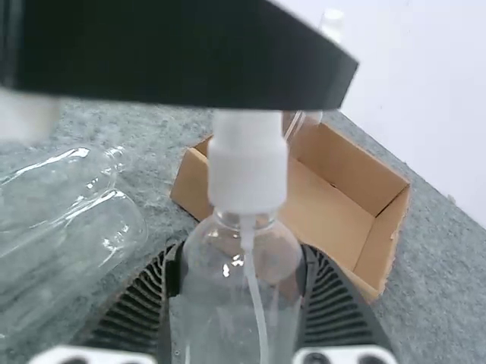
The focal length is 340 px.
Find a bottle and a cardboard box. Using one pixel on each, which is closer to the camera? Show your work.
Bottle: at (241, 276), depth ≈ 10.9 cm
Cardboard box: at (345, 208), depth ≈ 34.7 cm
Compare the depths: 10.9 < 34.7
Closer: bottle
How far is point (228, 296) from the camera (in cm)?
11.1
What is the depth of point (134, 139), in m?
0.304
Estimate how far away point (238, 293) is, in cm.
11.0
